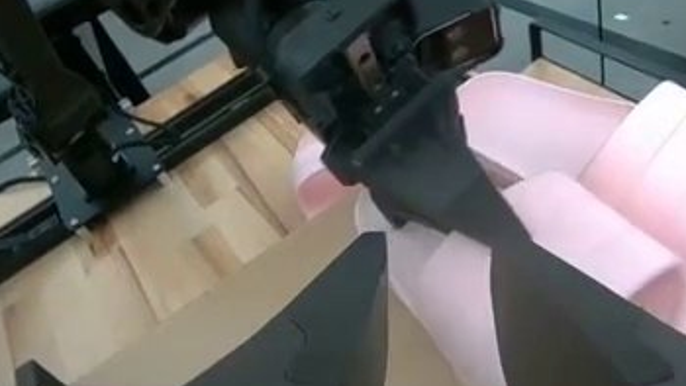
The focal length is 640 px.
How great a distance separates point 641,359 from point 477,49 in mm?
270

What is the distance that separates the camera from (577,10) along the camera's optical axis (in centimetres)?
220.1

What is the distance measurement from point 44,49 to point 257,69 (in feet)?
1.27

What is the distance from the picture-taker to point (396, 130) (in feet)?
0.86

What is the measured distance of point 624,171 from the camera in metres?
0.30

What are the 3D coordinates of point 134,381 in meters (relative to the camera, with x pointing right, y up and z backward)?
(-0.119, -0.107, -0.384)

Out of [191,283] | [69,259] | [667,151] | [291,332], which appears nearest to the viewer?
[291,332]

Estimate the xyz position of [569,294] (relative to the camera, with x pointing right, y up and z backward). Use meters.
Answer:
(0.029, -0.013, -0.079)

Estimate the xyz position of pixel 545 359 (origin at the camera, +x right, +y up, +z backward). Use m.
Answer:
(0.026, -0.021, -0.081)

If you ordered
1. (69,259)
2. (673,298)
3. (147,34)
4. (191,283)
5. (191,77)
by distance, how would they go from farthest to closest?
(191,77)
(69,259)
(191,283)
(147,34)
(673,298)

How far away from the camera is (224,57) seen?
94.3 centimetres

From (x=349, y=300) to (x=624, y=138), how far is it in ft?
0.87

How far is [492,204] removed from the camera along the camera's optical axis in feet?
0.86

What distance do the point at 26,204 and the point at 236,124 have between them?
280mm

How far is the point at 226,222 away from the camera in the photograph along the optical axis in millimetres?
693

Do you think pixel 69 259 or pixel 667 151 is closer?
pixel 667 151

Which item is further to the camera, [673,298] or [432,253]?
[432,253]

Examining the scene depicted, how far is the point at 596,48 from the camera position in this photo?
2000mm

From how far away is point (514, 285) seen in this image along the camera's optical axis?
3.58 inches

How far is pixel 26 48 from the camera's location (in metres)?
0.59

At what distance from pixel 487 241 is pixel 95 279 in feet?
1.81

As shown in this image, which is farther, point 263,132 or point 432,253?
point 263,132

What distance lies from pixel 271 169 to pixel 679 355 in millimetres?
679
